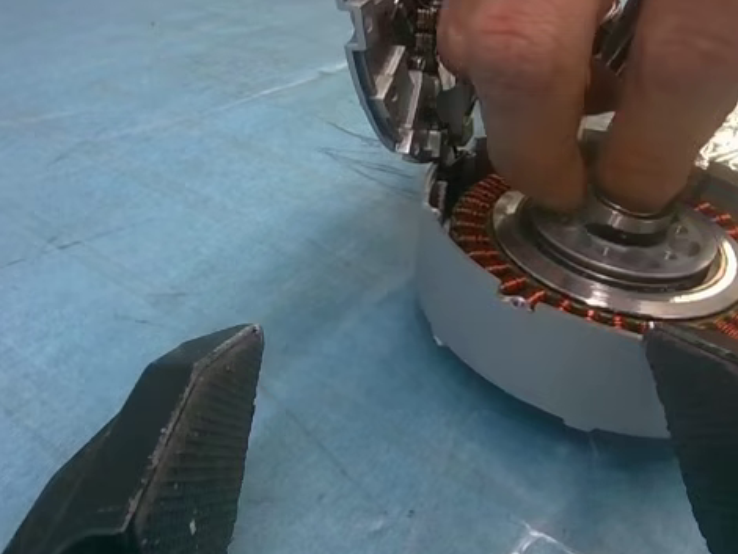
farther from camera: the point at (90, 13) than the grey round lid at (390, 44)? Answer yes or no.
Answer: yes
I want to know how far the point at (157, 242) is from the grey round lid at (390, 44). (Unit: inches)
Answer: About 3.4 in.
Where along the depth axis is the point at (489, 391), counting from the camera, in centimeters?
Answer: Maybe 13.6 cm.
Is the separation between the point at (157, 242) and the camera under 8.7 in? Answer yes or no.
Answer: yes
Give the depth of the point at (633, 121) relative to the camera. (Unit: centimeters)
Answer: Approximately 11.1 cm.
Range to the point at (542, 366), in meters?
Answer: Estimated at 0.114 m.
